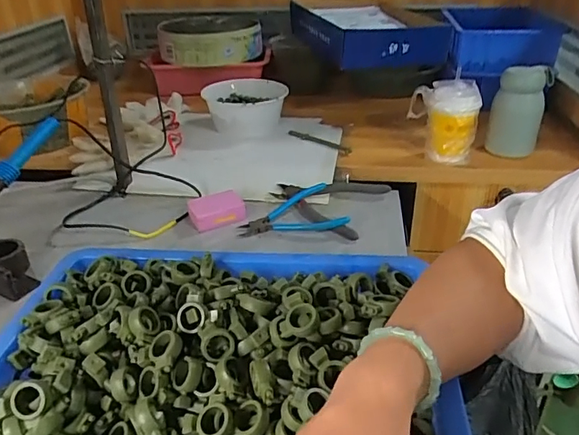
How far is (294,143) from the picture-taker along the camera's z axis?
901 mm

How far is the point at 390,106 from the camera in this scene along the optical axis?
1.05 meters

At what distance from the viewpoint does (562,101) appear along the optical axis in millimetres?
899

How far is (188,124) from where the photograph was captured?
1.00 meters

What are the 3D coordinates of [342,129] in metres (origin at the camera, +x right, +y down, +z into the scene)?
(0.103, -0.171, 0.916)

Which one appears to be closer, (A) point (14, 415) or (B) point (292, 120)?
(A) point (14, 415)

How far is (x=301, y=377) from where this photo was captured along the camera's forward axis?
0.35 metres

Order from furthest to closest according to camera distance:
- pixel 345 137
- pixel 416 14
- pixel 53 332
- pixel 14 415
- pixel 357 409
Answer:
pixel 416 14
pixel 345 137
pixel 53 332
pixel 14 415
pixel 357 409

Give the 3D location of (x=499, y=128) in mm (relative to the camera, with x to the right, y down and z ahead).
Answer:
(362, -153, 807)

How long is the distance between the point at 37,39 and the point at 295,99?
70.4 cm

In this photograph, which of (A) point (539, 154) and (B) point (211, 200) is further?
(A) point (539, 154)

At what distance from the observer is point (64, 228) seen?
67.9 centimetres

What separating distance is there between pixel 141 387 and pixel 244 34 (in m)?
0.97

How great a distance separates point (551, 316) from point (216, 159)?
626 mm

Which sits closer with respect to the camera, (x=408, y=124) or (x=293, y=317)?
(x=293, y=317)

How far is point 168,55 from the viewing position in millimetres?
1204

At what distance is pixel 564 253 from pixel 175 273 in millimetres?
324

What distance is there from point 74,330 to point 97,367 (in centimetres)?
5.5

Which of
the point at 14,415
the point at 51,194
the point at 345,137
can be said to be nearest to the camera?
the point at 14,415

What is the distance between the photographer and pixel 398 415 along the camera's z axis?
9.36 inches

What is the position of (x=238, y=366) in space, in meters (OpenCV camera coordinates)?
(-0.041, 0.120, 0.379)

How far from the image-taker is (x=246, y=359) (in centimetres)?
38.3

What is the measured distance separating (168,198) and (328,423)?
588 mm
